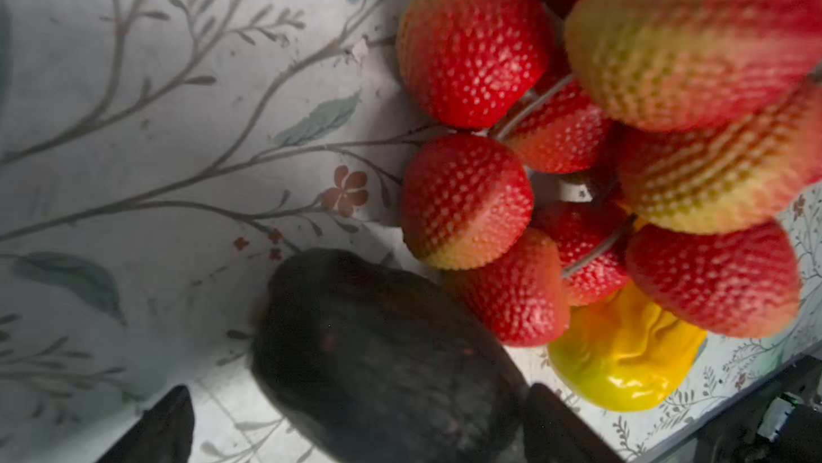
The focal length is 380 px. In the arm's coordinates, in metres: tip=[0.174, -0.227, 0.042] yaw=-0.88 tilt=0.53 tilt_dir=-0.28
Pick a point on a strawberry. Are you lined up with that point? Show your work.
Strawberry: at (466, 192)
Going straight down, the gripper lands at: (311, 344)
Gap right in the image ≈ 0.032 m
Gap up in the image ≈ 0.048 m
Image right, in the arm's axes = (cos(yaw), sin(yaw)) = (cos(-0.88), sin(-0.88)) = (0.637, -0.771)
Image up, in the arm's axes = (-sin(yaw), cos(yaw)) = (0.771, 0.637)
Move = gap right × image right + gap up × image up = 0.032 × (0.637, -0.771) + 0.048 × (0.771, 0.637) = (0.057, 0.006) m
Target = tip + move = (0.174, -0.227) + (0.057, 0.006) = (0.231, -0.221) m
Distance to move = √(0.057² + 0.006²) = 0.057 m
Lined up (within 0.02 m)? 0.057 ≥ 0.02, so no
